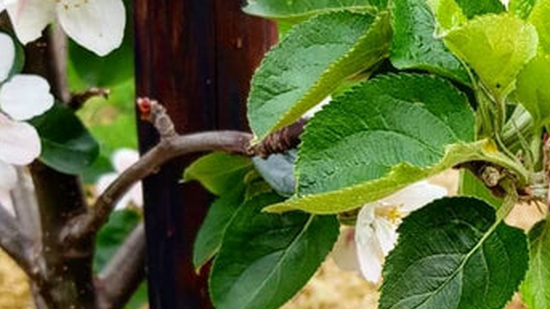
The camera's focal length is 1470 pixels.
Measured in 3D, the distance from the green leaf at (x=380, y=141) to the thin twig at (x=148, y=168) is 0.162 meters.
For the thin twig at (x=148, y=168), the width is 0.008 meters.
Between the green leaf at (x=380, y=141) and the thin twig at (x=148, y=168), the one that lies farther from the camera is the thin twig.
